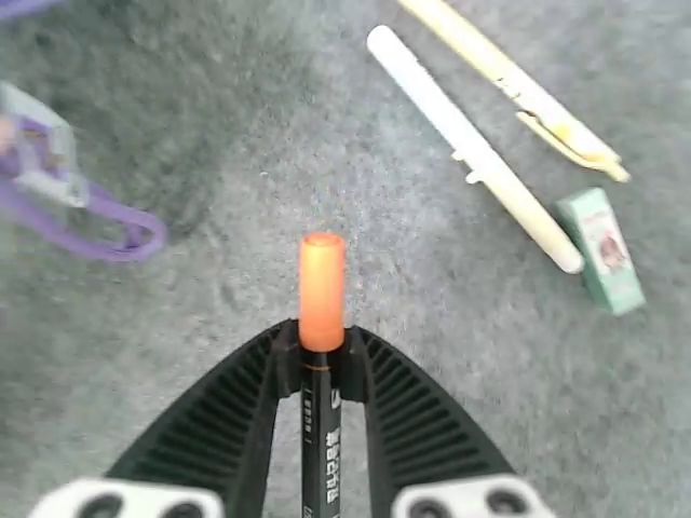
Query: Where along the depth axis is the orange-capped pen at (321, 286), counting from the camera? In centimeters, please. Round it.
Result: 12
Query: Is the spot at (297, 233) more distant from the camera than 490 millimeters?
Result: no
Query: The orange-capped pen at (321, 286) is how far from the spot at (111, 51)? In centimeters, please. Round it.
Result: 16
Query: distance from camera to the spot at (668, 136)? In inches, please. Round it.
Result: 9
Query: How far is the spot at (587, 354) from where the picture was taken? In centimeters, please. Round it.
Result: 24
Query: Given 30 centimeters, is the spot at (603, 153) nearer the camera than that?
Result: yes
